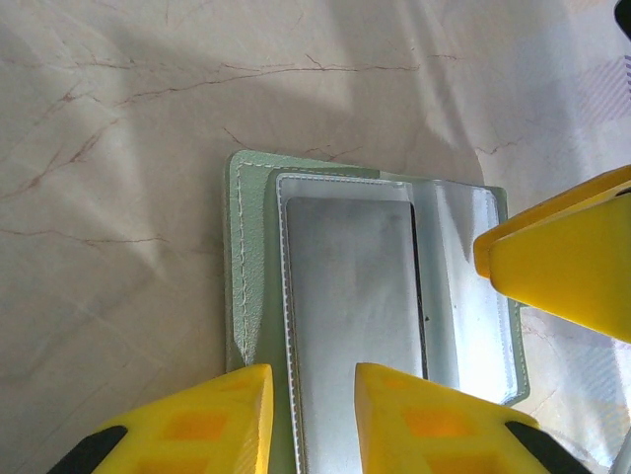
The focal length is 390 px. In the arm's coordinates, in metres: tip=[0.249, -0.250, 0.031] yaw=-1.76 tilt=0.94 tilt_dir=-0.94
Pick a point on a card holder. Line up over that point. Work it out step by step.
Card holder: pixel (258, 286)
Where the gripper would land: (295, 381)
Offset right in the picture: about -0.011 m
Offset up in the picture: about 0.023 m
Picture right, in the arm's axes = (cos(yaw), sin(yaw)) = (cos(-1.76), sin(-1.76)) = (-0.188, -0.982)
Picture up, in the arm's axes = (-sin(yaw), cos(yaw)) = (0.982, -0.188)
Move = offset right * picture right + offset up * picture up = -0.011 * (-0.188, -0.982) + 0.023 * (0.982, -0.188) = (0.025, 0.006) m
New position = tip + move = (0.249, -0.250) + (0.025, 0.006) = (0.274, -0.244) m
Length of the move = sqrt(0.025^2 + 0.006^2) = 0.026 m
Lined up to begin with (within 0.02 m)? 0.026 >= 0.02, so no
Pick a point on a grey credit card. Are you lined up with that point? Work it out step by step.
Grey credit card: pixel (350, 316)
Where the gripper would land: (295, 381)
Offset right in the picture: about 0.019 m
Offset up in the picture: about 0.016 m
Picture right, in the arm's axes = (cos(yaw), sin(yaw)) = (cos(-1.76), sin(-1.76)) = (-0.188, -0.982)
Picture up, in the arm's axes = (-sin(yaw), cos(yaw)) = (0.982, -0.188)
Move = offset right * picture right + offset up * picture up = 0.019 * (-0.188, -0.982) + 0.016 * (0.982, -0.188) = (0.012, -0.022) m
New position = tip + move = (0.249, -0.250) + (0.012, -0.022) = (0.261, -0.272) m
Length of the move = sqrt(0.012^2 + (-0.022)^2) = 0.025 m
Lined up (within 0.02 m)? 0.025 >= 0.02, so no
